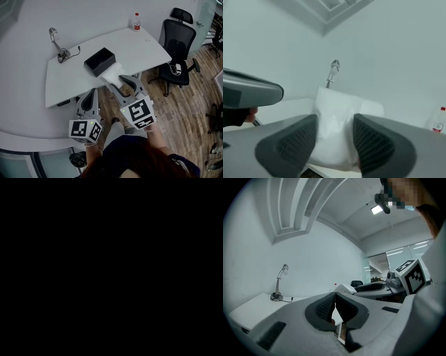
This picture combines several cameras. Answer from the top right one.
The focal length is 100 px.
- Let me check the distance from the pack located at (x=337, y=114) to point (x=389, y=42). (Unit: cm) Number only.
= 85.4
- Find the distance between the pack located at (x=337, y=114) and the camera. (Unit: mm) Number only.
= 123
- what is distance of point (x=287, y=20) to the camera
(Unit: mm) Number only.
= 668
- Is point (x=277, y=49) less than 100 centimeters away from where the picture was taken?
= yes
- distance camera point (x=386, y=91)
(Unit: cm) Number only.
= 77.5
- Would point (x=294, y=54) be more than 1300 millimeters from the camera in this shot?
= no
